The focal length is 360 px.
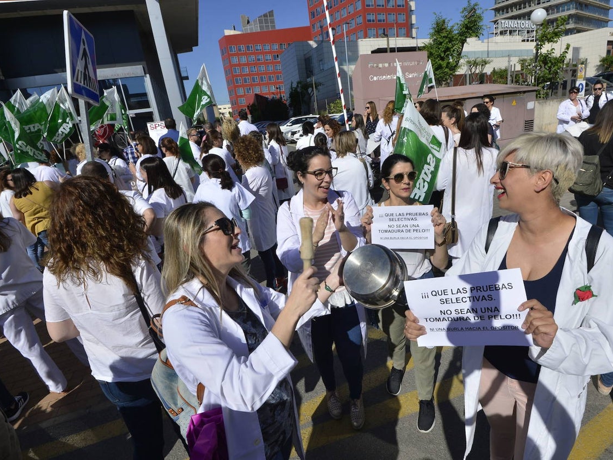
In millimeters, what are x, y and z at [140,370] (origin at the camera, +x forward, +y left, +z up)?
(2100, 973, -826)

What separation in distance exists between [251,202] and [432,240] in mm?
2763

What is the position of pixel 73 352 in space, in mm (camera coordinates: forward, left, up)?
(3842, 2502, -1314)

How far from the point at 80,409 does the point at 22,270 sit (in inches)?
54.8

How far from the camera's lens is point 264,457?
62.6 inches

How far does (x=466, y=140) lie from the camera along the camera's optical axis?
130 inches

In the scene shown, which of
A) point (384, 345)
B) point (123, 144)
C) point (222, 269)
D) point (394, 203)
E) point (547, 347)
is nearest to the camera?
point (547, 347)

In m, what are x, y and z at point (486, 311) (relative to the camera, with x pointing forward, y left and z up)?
(1.45, -0.74, -0.33)

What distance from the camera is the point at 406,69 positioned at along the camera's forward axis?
15.4 meters

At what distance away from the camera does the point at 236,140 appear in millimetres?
4890

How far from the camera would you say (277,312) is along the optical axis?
6.69ft

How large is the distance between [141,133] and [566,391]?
282 inches

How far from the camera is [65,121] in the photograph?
24.3 feet

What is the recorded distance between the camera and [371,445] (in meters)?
2.59

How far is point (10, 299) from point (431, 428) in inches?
145

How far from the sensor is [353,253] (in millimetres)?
1688

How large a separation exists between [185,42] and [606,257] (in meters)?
38.2

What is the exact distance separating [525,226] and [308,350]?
1559mm

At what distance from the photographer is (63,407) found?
3384mm

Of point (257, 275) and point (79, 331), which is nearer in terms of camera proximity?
point (79, 331)

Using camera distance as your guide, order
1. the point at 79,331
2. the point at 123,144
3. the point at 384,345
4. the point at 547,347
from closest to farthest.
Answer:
the point at 547,347 → the point at 79,331 → the point at 384,345 → the point at 123,144

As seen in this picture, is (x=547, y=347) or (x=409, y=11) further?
(x=409, y=11)

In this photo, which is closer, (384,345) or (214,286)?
(214,286)
